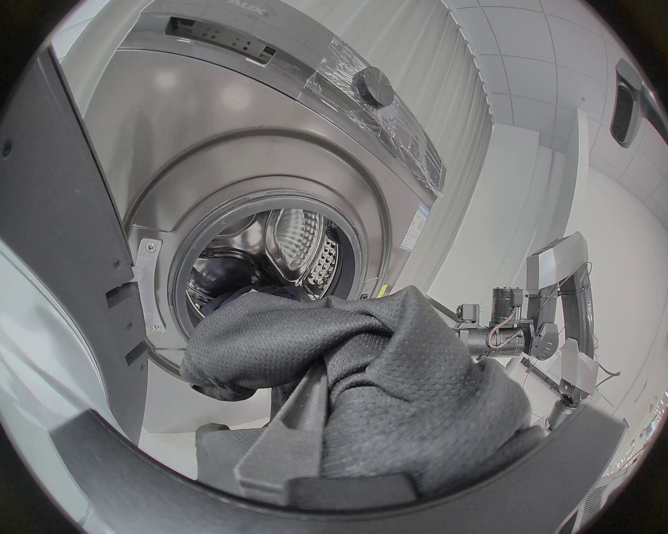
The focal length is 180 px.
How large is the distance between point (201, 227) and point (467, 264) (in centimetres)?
263.2

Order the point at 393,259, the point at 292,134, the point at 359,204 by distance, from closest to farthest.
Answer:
the point at 292,134, the point at 359,204, the point at 393,259

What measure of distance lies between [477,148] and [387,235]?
8.111 ft

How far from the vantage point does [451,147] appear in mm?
1228

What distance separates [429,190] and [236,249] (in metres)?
0.505

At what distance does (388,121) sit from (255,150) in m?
0.188

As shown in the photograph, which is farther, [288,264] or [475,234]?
[475,234]

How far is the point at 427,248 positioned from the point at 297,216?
1594mm

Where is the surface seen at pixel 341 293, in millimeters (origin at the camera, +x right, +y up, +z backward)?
(17, -58, -382)

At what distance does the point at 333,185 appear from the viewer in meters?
0.236

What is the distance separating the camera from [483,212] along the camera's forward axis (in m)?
1.862

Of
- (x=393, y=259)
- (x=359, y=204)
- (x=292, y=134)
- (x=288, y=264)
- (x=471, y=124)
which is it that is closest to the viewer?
(x=292, y=134)

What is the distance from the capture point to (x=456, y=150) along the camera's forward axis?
4.242ft

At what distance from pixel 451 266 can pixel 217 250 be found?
8.356 feet

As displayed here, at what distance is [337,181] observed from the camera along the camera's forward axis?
0.236 metres

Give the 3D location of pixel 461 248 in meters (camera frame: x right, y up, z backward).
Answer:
(1.676, 0.237, -2.066)

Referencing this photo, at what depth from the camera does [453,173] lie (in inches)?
55.82

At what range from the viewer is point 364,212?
0.936 feet

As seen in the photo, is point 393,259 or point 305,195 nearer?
point 305,195

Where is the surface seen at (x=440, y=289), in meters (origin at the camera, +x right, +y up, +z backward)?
(1.466, -0.316, -2.245)

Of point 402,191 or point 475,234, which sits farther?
point 475,234

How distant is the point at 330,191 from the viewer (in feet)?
0.782

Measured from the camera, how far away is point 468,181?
170.8 cm
